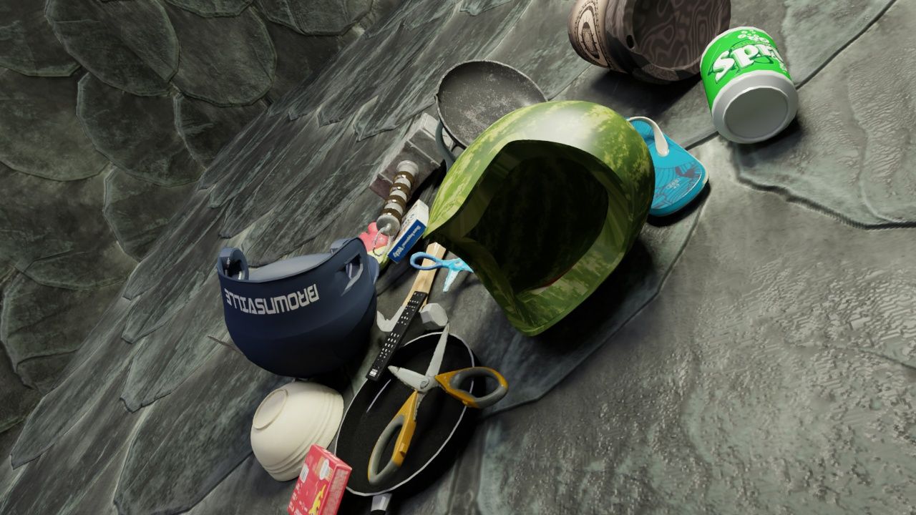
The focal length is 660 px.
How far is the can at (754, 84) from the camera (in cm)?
76.0
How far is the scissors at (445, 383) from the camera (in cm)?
76.5
